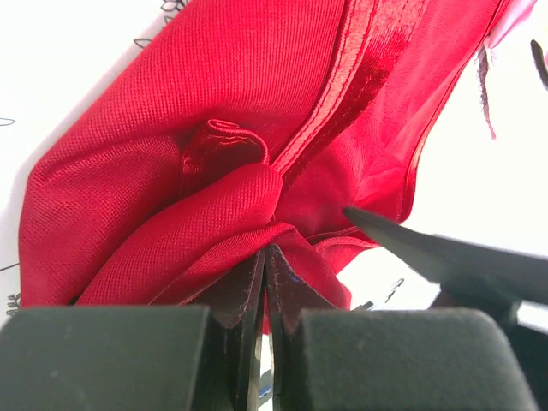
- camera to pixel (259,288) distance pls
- Maybe 0.090m.
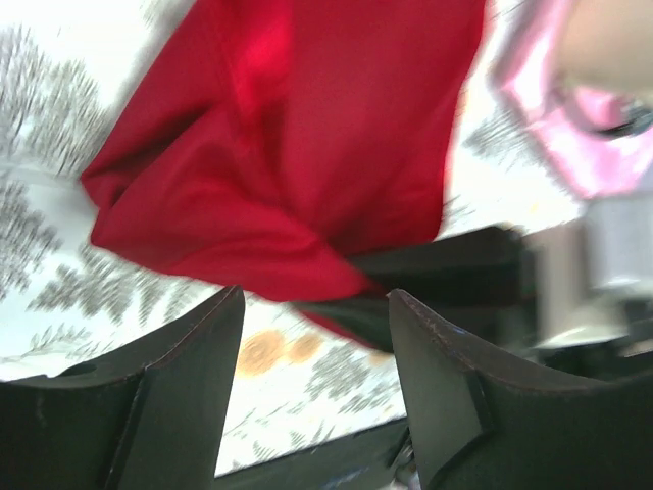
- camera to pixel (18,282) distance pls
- Maybe 0.160m.
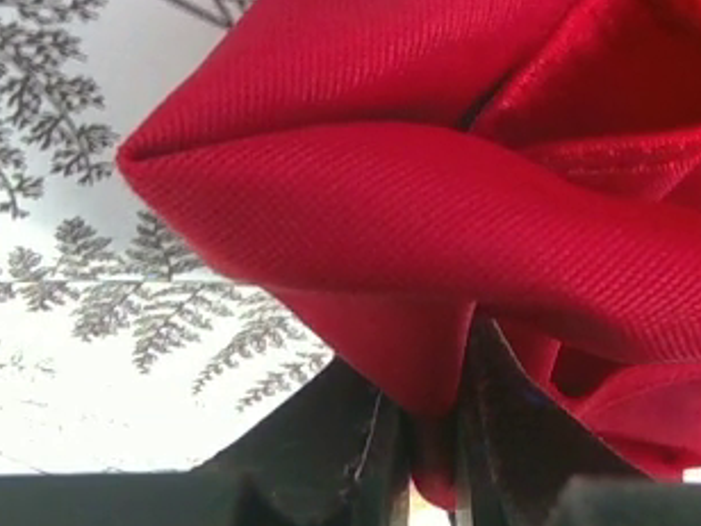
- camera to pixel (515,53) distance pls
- Maybe 0.093m.
